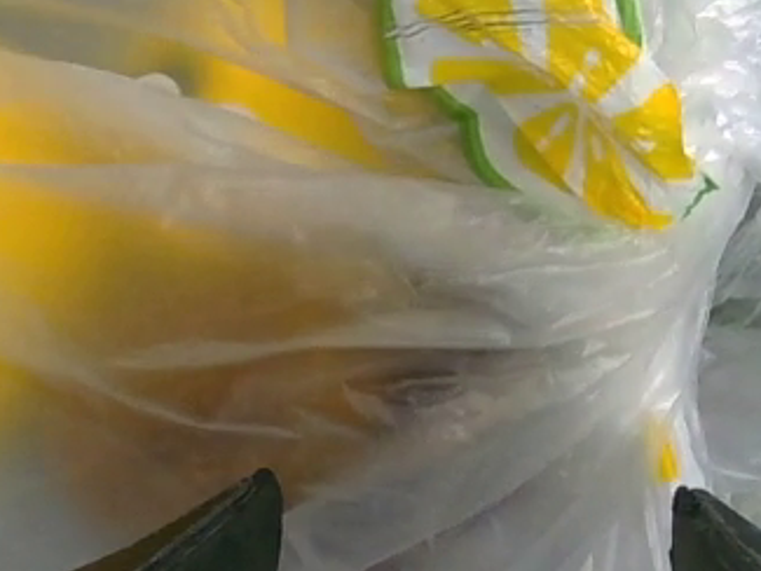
[request] Along the approach vector, what's the offset from the TCP to the plastic bag at (333, 225)? In inches, please. Use a full sentence.
[reply] In the pointing direction, the distance still to close between the jaws and the plastic bag at (333, 225) is 1.0 inches.
[request] Left of the end effector or right of it, where's the plastic bag at (333, 225)? Use a full sentence.
[reply] The plastic bag at (333, 225) lies to the gripper's left.
